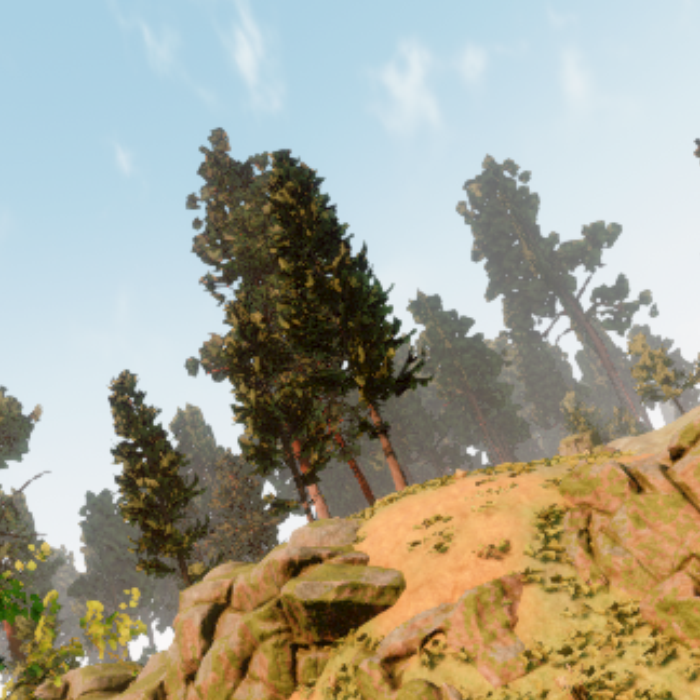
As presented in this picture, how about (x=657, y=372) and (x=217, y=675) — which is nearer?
(x=217, y=675)

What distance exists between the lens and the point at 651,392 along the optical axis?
3209 inches

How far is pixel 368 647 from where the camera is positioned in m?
17.2

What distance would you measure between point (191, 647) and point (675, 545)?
52.4ft

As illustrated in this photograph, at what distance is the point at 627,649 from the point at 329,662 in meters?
7.46

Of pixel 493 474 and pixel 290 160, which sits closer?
pixel 493 474

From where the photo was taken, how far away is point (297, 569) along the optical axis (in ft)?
65.2

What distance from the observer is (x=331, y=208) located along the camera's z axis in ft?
103

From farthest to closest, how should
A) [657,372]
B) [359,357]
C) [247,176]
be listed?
[657,372]
[247,176]
[359,357]

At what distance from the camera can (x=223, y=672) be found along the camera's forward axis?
19.5m

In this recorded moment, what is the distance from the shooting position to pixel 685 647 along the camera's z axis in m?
13.6

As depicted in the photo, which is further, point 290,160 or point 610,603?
point 290,160

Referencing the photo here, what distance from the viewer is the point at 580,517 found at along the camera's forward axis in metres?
17.9

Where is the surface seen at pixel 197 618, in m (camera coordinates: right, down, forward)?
(-5.53, 9.79, 23.50)

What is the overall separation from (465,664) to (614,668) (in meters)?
3.12

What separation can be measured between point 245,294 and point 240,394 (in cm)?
681

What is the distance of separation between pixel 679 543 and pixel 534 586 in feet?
10.3

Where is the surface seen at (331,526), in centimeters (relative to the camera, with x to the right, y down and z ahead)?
(-65, 579, 2209)

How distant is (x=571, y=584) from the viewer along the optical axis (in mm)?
16176

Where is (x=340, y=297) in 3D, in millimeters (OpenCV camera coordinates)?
(-541, -1905, 27869)

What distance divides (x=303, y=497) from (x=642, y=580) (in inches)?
841

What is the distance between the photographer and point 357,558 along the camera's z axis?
19793 millimetres

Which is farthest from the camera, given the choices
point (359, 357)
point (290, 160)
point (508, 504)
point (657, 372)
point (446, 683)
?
point (657, 372)
